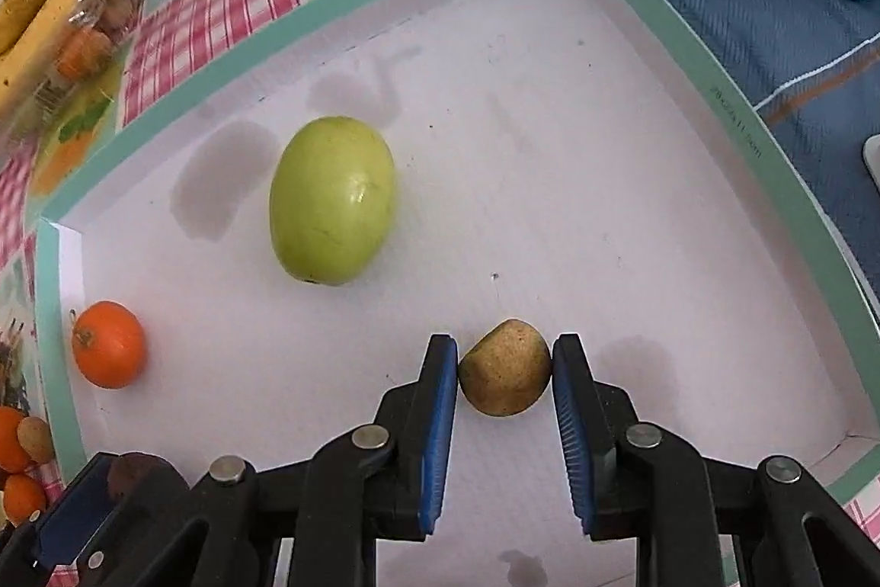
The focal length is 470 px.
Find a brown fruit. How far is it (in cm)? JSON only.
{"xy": [507, 367], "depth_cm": 11.3}
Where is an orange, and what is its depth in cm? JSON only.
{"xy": [110, 339], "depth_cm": 12.6}
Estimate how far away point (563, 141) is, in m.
0.153
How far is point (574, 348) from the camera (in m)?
0.108
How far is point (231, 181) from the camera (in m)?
0.167
